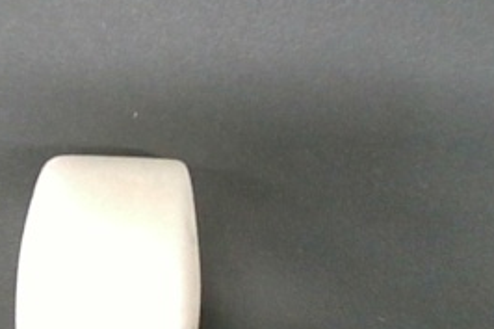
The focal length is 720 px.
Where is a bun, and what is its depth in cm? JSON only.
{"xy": [110, 294], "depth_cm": 13.3}
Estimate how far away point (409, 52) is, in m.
0.160
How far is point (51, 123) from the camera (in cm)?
16.8
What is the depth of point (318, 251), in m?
0.172
